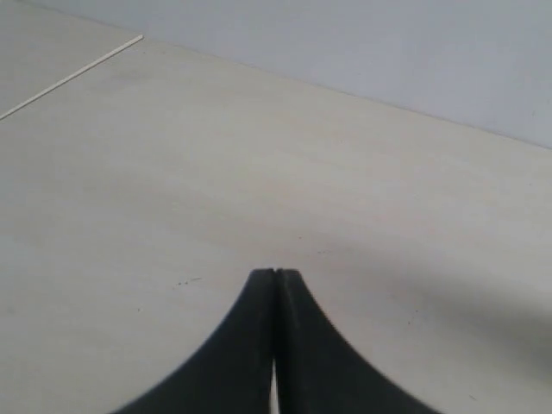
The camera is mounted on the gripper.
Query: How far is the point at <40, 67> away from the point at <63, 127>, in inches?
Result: Just about 5.6 inches.
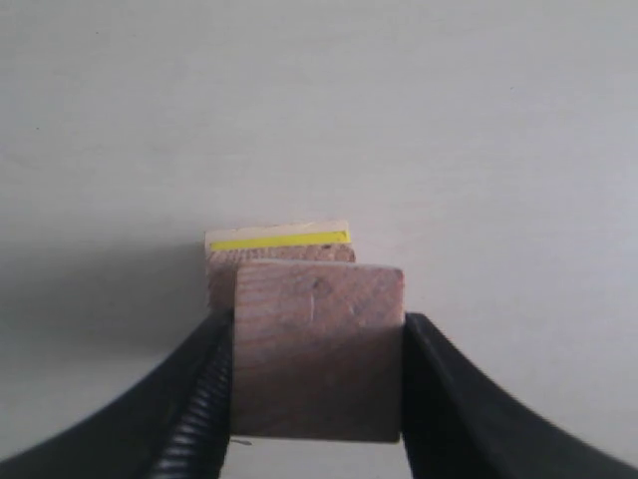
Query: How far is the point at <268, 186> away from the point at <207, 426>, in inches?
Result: Just about 10.4 inches.
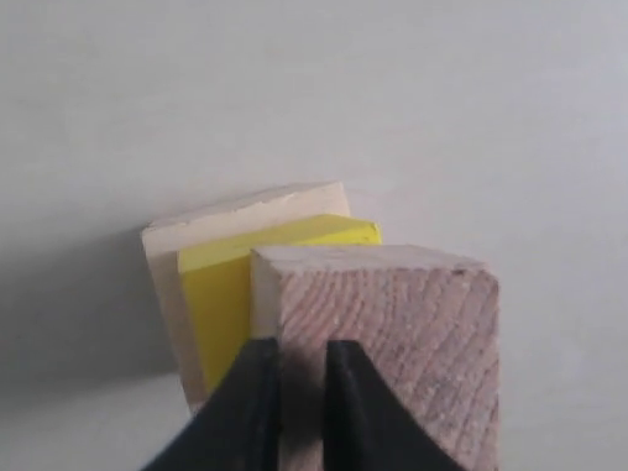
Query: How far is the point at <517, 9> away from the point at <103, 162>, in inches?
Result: Just about 8.8 inches.
